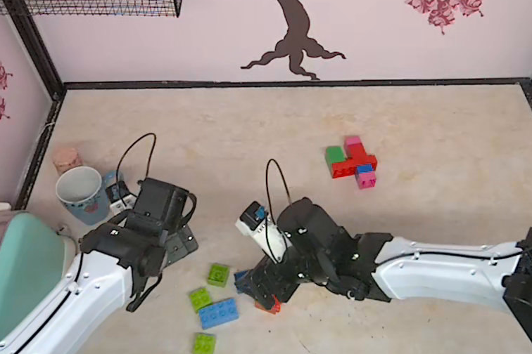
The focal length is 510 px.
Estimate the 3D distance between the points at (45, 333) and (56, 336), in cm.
1.0
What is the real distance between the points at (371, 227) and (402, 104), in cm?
34.5
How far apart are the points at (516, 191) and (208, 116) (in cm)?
68.0
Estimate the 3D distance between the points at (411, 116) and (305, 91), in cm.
25.6
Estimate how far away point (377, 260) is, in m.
0.632
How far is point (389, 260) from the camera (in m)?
0.606
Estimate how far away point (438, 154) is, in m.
1.108
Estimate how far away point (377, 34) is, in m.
1.197
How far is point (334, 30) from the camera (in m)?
1.188
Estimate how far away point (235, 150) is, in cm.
111.5
